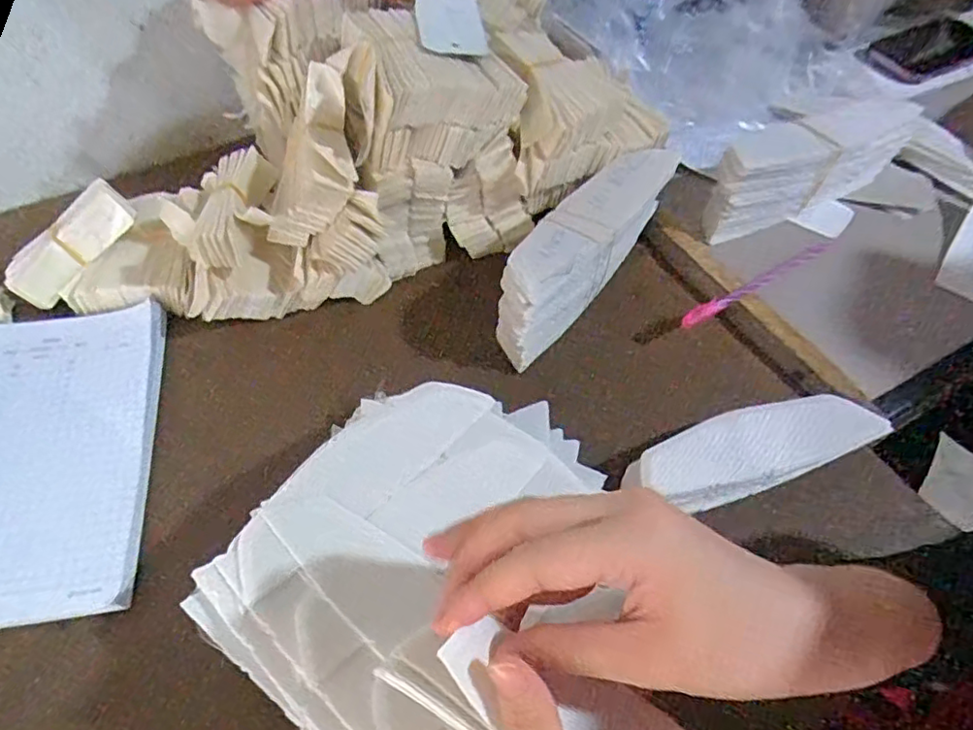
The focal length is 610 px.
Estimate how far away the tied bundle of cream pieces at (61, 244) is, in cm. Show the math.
Edges: (119, 194), (18, 297)
Actual size across the line of sight ≈ 12.0 cm
Size in pixels = √((119 − 18)² + (297 − 194)²) = 144 px
Distance from the camera = focal length × actual size ÷ size in pixels = 610 × 12.0 ÷ 144 = 50.8 cm
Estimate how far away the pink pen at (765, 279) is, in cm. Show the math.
Edges: (679, 322), (835, 240)
Actual size across the line of sight ≈ 14.8 cm
Size in pixels = √((835 − 679)² + (322 − 240)²) = 176 px
Distance from the camera = focal length × actual size ÷ size in pixels = 610 × 14.8 ÷ 176 = 51.3 cm
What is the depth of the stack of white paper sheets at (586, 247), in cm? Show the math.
Edges: (671, 151), (498, 343)
Actual size across the line of sight ≈ 21.1 cm
Size in pixels = √((671 − 498)² + (343 − 151)²) = 258 px
Distance from the camera = focal length × actual size ÷ size in pixels = 610 × 21.1 ÷ 258 = 49.9 cm
